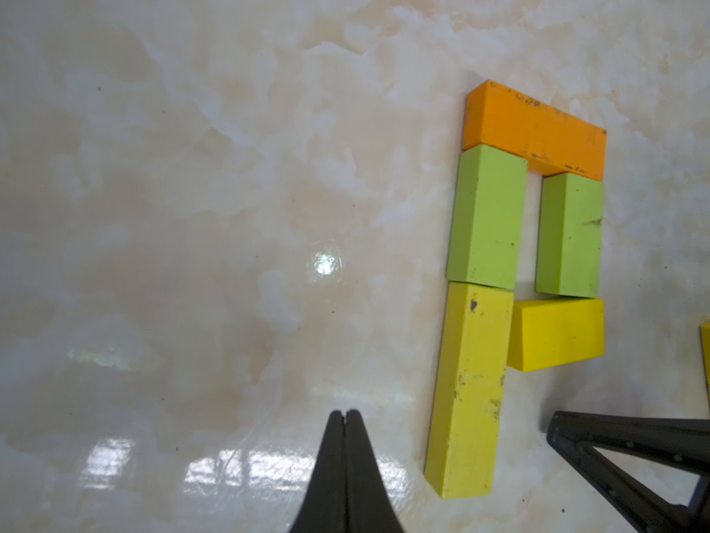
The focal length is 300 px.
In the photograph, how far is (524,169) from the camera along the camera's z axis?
0.146m

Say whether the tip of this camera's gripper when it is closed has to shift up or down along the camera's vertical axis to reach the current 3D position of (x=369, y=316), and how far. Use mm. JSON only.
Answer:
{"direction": "up", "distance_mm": 27}

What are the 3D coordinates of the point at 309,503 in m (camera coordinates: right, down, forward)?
(-0.010, 0.047, 0.064)

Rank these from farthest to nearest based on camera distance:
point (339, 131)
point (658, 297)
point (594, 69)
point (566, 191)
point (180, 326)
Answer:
1. point (658, 297)
2. point (594, 69)
3. point (566, 191)
4. point (339, 131)
5. point (180, 326)

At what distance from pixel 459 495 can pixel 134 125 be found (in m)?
0.193

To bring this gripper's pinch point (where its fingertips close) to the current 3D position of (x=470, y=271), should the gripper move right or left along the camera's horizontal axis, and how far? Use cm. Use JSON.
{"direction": "right", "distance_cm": 5.5}

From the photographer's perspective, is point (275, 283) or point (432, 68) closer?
point (275, 283)

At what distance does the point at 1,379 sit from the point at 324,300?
106mm

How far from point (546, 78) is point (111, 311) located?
23.5 cm

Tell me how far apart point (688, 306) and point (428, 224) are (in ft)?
0.746

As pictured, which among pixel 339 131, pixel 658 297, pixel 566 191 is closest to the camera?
pixel 339 131

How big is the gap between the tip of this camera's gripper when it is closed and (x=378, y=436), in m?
0.050

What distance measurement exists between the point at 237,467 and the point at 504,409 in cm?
13.5

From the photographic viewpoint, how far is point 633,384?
0.202 m

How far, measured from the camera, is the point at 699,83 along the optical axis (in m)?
0.227

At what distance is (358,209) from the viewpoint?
13.2 centimetres

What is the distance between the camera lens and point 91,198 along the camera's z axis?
9.8 cm

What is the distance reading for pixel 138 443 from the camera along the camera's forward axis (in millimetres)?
104

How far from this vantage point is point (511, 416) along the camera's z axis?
0.546ft

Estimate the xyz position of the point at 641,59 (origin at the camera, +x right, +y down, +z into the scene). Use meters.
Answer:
(0.191, -0.130, 0.202)

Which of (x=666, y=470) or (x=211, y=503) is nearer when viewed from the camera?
(x=211, y=503)

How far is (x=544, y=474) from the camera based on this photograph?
0.577 ft

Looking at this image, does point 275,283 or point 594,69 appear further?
point 594,69

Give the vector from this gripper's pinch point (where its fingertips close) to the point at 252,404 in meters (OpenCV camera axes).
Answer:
(-0.038, 0.002, 0.021)

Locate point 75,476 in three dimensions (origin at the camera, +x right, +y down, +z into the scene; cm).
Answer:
(-9.3, 6.5, 9.8)

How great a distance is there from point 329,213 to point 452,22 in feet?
0.369

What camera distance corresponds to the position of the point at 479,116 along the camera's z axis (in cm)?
14.1
